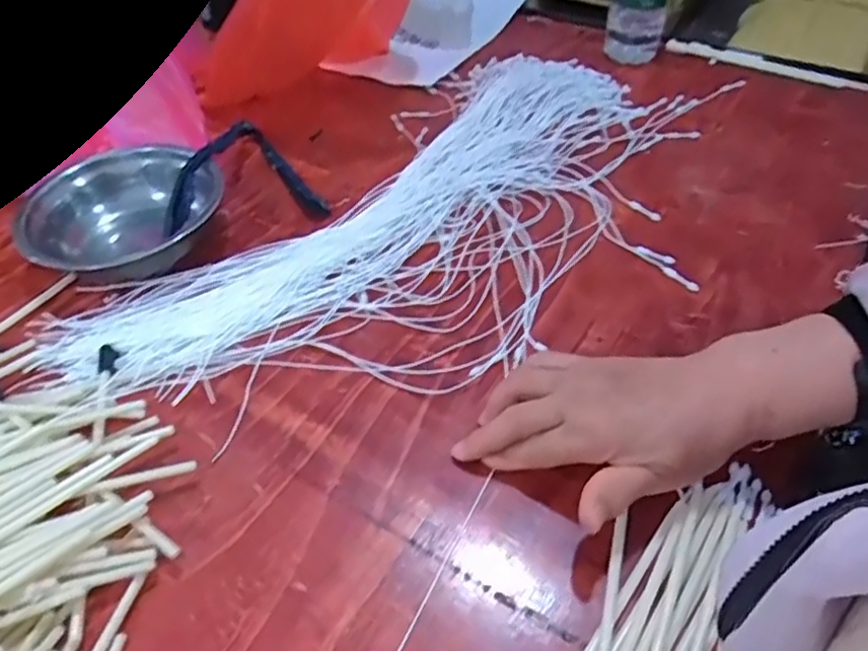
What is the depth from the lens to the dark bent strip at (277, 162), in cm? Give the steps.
Edges: (163, 231), (330, 208)
Physical size across the view ~ 16.1 cm
Apparent size = sqrt((330 - 163)**2 + (231 - 208)**2) = 169 px
Focal length ~ 630 px
Distance = focal length * physical size / apparent size = 630 * 16.1 / 169 = 60.0 cm
